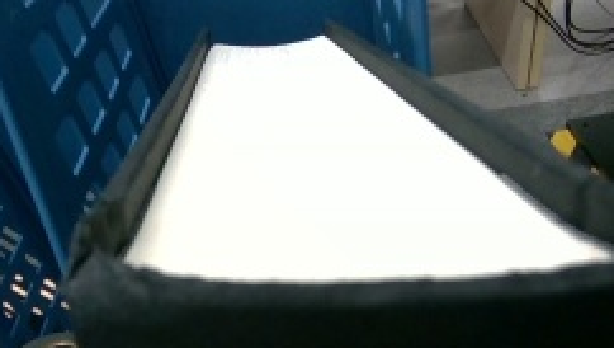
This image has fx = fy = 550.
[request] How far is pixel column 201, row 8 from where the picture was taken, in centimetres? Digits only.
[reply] 19.3
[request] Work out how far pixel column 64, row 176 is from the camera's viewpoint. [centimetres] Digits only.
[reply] 12.4
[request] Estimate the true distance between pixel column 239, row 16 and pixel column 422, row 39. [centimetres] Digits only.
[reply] 11.2
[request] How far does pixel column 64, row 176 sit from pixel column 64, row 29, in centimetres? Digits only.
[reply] 4.2
